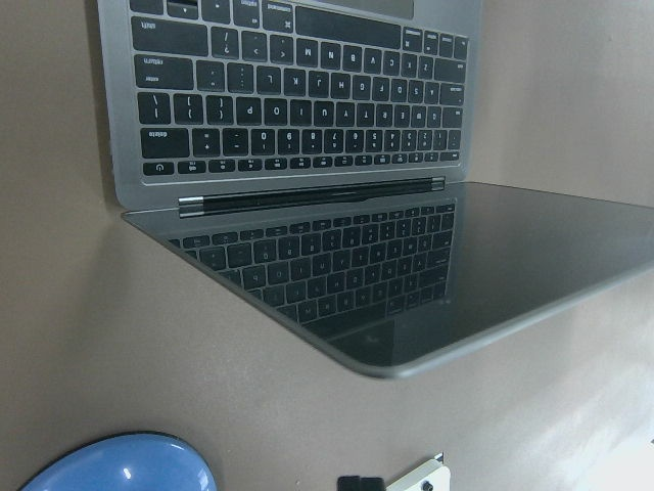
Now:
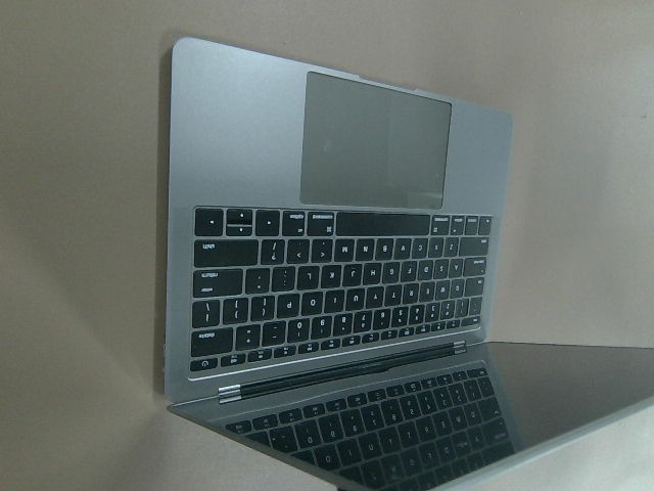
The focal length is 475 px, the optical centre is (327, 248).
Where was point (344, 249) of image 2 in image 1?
[307, 51]
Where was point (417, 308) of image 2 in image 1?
[392, 133]
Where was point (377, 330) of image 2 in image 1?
[350, 153]
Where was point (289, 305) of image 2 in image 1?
[250, 110]
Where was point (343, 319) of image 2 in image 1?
[312, 135]
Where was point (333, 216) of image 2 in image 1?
[291, 9]
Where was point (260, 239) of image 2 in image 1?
[208, 26]
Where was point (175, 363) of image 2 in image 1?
[124, 163]
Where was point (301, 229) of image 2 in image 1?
[256, 20]
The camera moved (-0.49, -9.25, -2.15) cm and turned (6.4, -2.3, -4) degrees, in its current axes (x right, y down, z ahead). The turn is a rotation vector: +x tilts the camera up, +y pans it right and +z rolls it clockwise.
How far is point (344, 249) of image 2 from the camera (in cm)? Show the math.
In image 1: (307, 51)
Lens distortion: small
Corrected for the turn = (307, 51) rotated by (-6.4, 2.3, 4) degrees = (338, 110)
Parallax in y = 110 - 249 = -139 px
Pixels from centre = 110 - 248 = -138 px
Depth = (focal length · move down - pixels from centre · move ahead) / parallax = (475 · (-9.25) - (-138) · (-2.15)) / (-139) = (-4393.75 - 296.7) / (-139) = -4690.45 / (-139) = 33.7 cm
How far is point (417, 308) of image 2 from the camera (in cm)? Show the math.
In image 1: (392, 133)
Lens distortion: small
Corrected for the turn = (392, 133) rotated by (-6.4, 2.3, 4) degrees = (416, 193)
Parallax in y = 193 - 308 = -115 px
Pixels from centre = 193 - 248 = -55 px
Depth = (focal length · move down - pixels from centre · move ahead) / parallax = (475 · (-9.25) - (-55) · (-2.15)) / (-115) = (-4393.75 - 118.25) / (-115) = -4512 / (-115) = 39.2 cm
